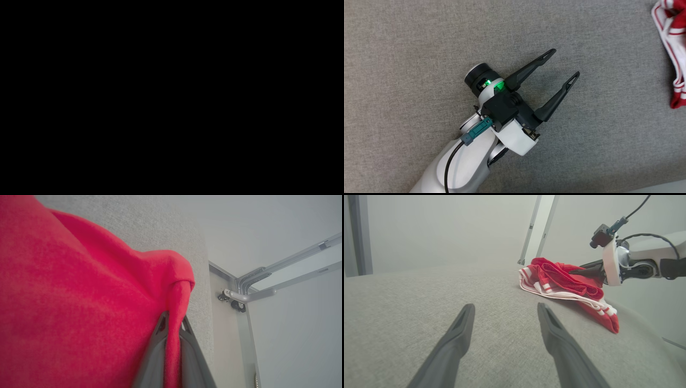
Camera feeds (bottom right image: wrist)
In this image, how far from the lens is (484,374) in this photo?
118 millimetres

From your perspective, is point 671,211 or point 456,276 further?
point 671,211

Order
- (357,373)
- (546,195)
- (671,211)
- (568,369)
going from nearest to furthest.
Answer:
(568,369) < (357,373) < (671,211) < (546,195)

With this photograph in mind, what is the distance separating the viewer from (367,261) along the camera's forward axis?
1.370 feet

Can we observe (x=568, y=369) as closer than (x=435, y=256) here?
Yes

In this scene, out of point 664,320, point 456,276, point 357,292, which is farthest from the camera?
point 664,320

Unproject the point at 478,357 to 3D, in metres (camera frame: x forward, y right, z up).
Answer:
(0.131, -0.031, -0.056)

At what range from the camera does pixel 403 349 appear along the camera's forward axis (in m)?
0.116

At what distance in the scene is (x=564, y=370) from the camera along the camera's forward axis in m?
0.067

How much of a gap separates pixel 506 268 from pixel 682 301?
0.856m

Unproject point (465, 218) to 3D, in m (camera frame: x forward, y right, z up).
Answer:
(0.628, -0.201, 0.293)

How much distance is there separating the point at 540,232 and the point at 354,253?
934 millimetres

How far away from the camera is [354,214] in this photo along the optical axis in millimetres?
354

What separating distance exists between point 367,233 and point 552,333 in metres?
0.548

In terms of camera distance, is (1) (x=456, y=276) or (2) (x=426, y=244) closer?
(1) (x=456, y=276)

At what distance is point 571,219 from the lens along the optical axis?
0.928m

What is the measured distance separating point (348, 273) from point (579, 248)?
1010 millimetres

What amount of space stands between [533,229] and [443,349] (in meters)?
1.126

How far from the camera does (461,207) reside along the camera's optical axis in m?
0.596

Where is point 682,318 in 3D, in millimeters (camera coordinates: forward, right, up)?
(728, 791, -127)

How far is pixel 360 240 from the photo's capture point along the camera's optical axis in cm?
38.5

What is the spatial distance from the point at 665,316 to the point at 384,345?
105.9cm

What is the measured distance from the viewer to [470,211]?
2.092ft
